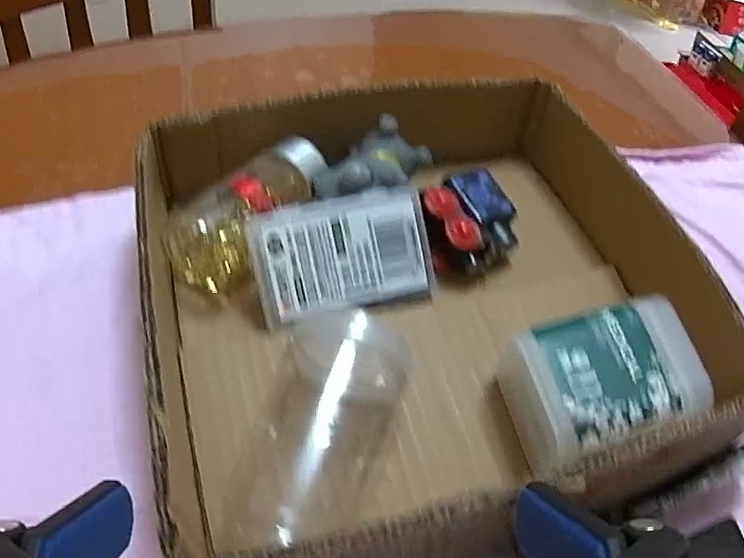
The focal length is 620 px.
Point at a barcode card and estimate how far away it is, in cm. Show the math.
Location: (341, 258)
Endpoints: (253, 273), (427, 239)
Apparent size = sqrt((427 - 253)^2 + (273 - 239)^2) = 177 px
Physical size ≈ 8.8 cm
Distance from the camera = focal length * physical size / apparent size = 620 * 8.8 / 177 = 30.8 cm
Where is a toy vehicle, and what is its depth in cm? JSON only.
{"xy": [469, 225], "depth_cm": 30.7}
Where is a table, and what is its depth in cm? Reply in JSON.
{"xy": [1, 133], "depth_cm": 43.3}
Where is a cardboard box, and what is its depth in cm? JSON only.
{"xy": [697, 274], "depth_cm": 25.4}
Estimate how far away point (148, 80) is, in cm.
47.4
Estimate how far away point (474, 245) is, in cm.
30.4
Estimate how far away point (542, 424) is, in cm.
23.6
